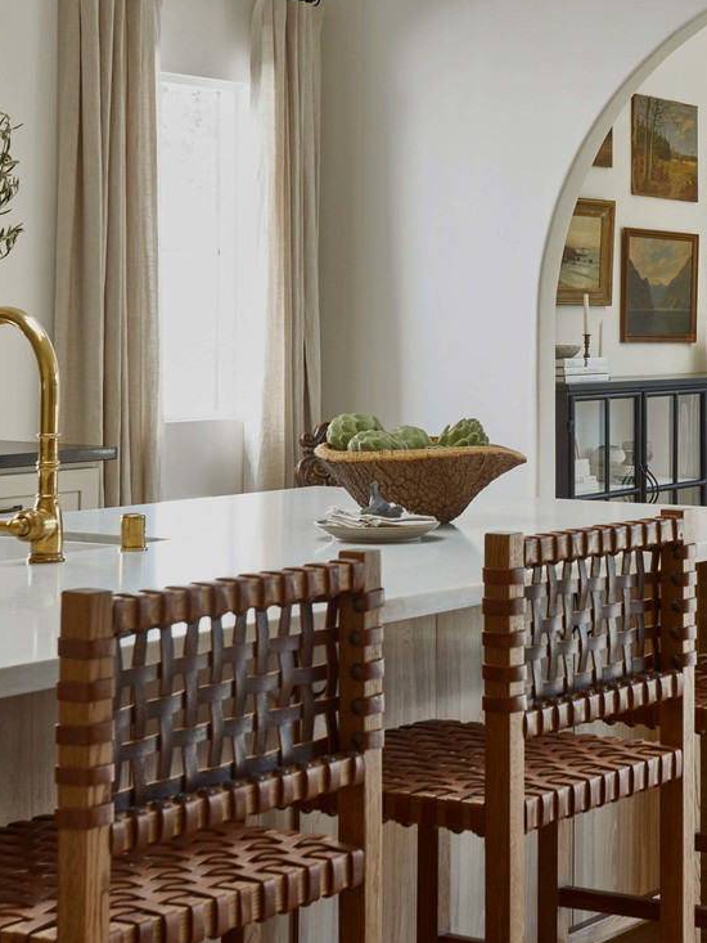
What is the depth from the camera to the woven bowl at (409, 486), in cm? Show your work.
Opposite edges: (320, 460), (525, 461)
Actual span parallel to the image plane: about 35.2 cm
Span in the image = sqrt((525 - 320)^2 + (461 - 460)^2) = 205 px
Focal length: about 1750 px
Distance = focal length * actual span / span in the image = 1750 * 35.2 / 205 = 300.5 cm
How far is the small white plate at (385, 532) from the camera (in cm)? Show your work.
Opposite edges: (316, 525), (439, 525)
Actual span parallel to the image plane: about 20.3 cm
Span in the image = 439 - 316 = 123 px
Distance = focal length * actual span / span in the image = 1750 * 20.3 / 123 = 288.8 cm
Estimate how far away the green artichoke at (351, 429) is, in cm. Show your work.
Opposite edges: (327, 445), (373, 416)
Actual span parallel to the image plane: about 9.5 cm
Span in the image = sqrt((373 - 327)^2 + (445 - 416)^2) = 54 px
Distance = focal length * actual span / span in the image = 1750 * 9.5 / 54 = 307.9 cm
